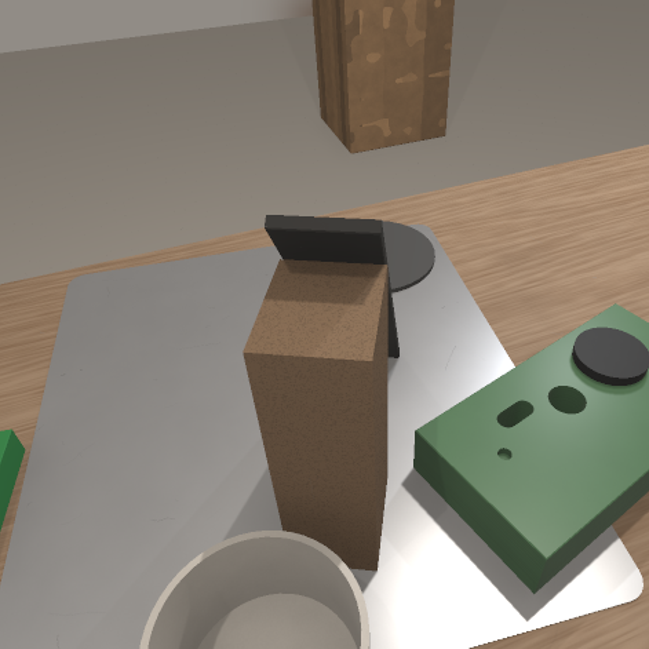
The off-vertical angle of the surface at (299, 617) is 90°.
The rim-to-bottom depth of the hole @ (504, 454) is 0.4cm.
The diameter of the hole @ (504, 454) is 0.7cm.
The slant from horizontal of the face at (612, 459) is 0°.
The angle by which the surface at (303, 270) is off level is 0°.
